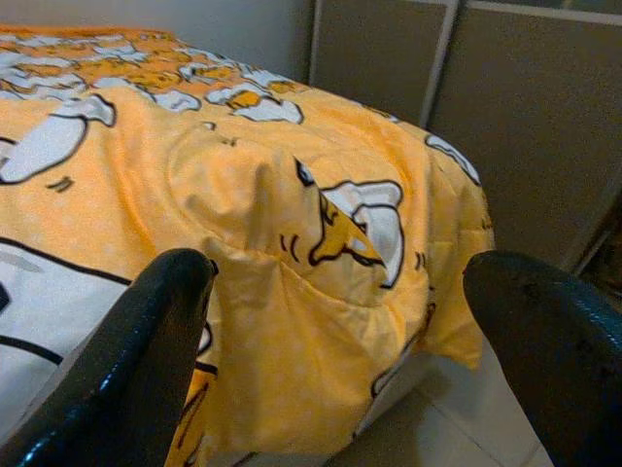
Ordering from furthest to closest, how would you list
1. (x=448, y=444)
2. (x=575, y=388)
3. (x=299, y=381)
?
(x=448, y=444), (x=299, y=381), (x=575, y=388)

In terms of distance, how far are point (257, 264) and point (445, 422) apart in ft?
2.336

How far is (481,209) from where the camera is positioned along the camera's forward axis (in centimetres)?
62.3

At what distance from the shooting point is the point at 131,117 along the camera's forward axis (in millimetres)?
416

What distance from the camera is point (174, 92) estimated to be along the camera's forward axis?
0.741 meters

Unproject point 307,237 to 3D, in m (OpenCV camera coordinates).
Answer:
(-0.002, 0.005, 0.365)

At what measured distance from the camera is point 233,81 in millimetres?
830

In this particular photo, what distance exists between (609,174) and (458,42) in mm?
565

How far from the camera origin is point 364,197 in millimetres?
508

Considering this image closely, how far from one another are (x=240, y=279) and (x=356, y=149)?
12.03 inches

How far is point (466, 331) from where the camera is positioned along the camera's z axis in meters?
0.642

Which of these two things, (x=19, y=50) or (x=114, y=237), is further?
(x=19, y=50)

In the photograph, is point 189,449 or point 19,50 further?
point 19,50

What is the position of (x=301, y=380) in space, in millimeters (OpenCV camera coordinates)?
(-8, 151, 403)

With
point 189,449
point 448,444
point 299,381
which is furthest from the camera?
point 448,444

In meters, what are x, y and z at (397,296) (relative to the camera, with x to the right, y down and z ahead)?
(0.106, 0.076, 0.471)

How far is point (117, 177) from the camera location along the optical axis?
38.3 cm

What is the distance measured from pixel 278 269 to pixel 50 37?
1.126 m

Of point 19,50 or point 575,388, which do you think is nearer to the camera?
point 575,388

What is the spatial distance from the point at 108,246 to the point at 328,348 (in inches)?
9.06

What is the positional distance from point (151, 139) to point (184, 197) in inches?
3.40

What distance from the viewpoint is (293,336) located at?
0.398 m

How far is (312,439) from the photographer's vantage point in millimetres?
421
